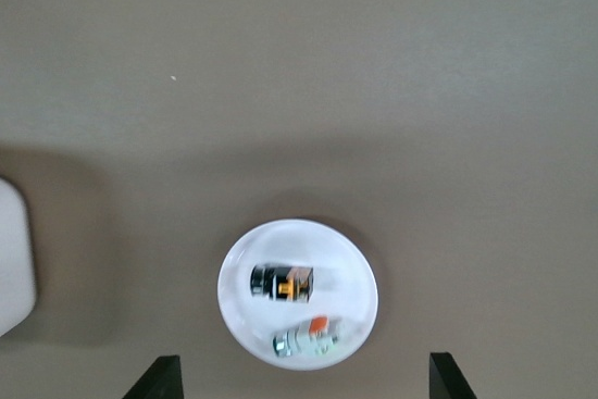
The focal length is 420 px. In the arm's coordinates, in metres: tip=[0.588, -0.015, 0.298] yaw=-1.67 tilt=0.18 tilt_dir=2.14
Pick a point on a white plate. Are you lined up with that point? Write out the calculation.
White plate: pixel (344, 294)
Going straight down, the gripper lands at: (359, 199)
Gap right in the picture ≈ -0.018 m
Gap up in the picture ≈ -0.111 m
Picture right, in the arm's axes = (cos(yaw), sin(yaw)) = (cos(-1.67), sin(-1.67)) = (-0.099, -0.995)
Picture up, in the arm's axes = (-sin(yaw), cos(yaw)) = (0.995, -0.099)
Move = gap right × picture right + gap up × picture up = -0.018 × (-0.099, -0.995) + (-0.111) × (0.995, -0.099) = (-0.109, 0.029) m
New position = tip + move = (0.588, -0.015) + (-0.109, 0.029) = (0.479, 0.014) m
Distance to move = √((-0.109)² + 0.029²) = 0.113 m
Lined up (within 0.02 m)? 0.113 ≥ 0.02, so no
